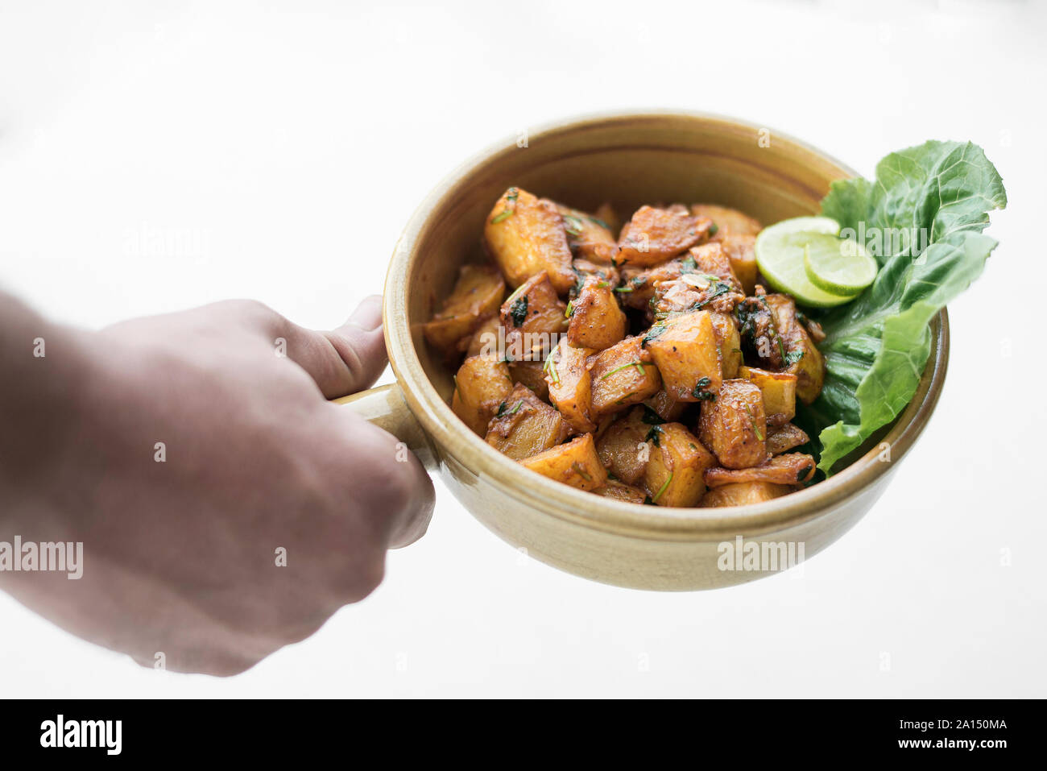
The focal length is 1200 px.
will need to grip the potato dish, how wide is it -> Around 12.1 centimetres.
